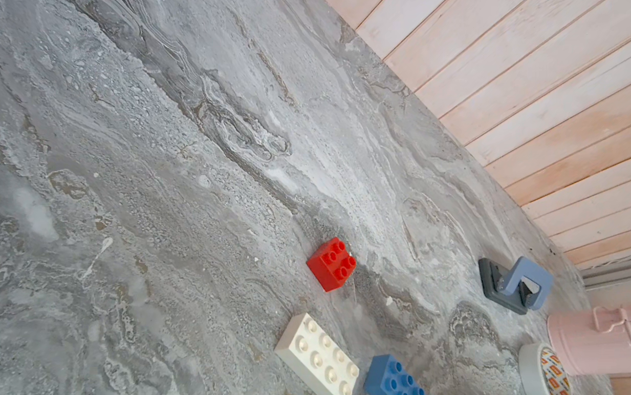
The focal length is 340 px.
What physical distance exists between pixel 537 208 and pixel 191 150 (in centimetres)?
72.0

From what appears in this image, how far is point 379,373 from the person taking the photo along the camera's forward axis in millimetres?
288

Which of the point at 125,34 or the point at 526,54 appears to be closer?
the point at 125,34

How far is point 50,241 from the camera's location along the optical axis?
17.9 cm

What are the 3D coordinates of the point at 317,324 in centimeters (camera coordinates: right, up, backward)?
(0.0, -9.1, -25.7)

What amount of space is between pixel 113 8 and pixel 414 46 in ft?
1.409

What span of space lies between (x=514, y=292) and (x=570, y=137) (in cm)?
28.2

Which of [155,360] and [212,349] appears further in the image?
[212,349]

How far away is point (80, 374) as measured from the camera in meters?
0.163

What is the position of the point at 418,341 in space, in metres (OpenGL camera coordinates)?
(0.104, -0.141, -0.358)

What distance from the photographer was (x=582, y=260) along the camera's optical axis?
2.702 ft

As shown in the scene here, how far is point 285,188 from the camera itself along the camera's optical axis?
32.0 centimetres

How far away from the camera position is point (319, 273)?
0.298 m

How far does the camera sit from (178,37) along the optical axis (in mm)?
309

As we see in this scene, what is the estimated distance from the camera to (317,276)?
11.80 inches

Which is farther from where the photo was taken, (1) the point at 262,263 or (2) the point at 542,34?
(2) the point at 542,34

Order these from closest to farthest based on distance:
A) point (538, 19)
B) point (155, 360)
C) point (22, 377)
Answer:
point (22, 377), point (155, 360), point (538, 19)

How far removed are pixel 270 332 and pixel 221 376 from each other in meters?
0.049

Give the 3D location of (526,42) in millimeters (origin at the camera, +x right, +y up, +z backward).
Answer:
(293, 201, -546)

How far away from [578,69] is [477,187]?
0.650ft

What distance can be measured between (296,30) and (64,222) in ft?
1.139

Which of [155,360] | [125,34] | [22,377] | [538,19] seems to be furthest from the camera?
[538,19]

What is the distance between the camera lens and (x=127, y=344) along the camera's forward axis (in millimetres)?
183
